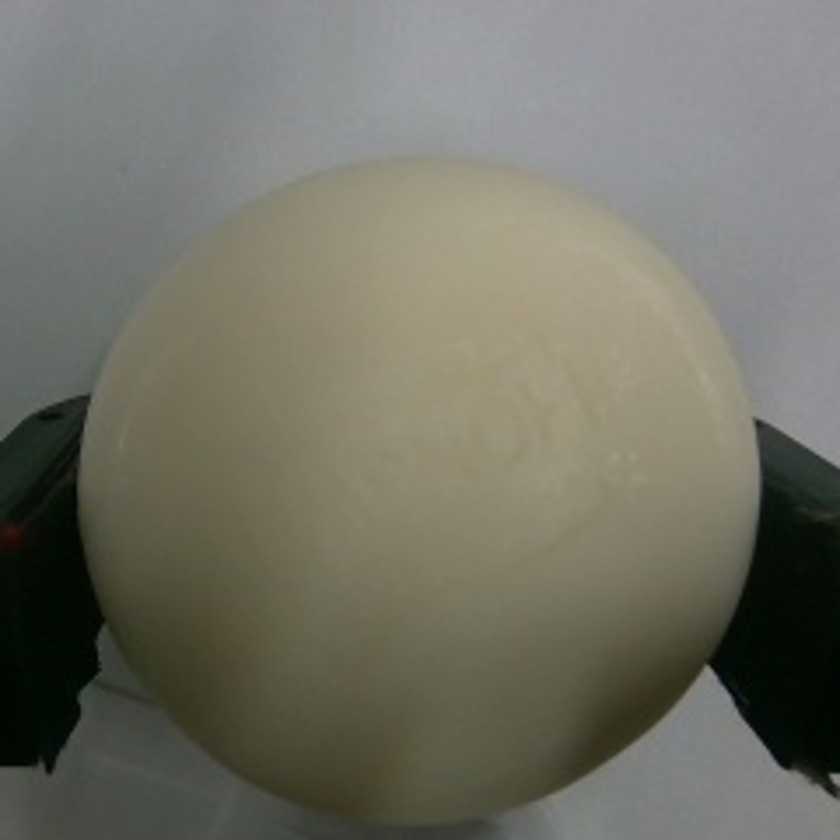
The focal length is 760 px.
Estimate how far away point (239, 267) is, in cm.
7.3
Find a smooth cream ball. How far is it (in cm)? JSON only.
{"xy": [418, 446], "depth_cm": 6.7}
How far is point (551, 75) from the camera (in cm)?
10.1
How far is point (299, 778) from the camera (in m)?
0.073
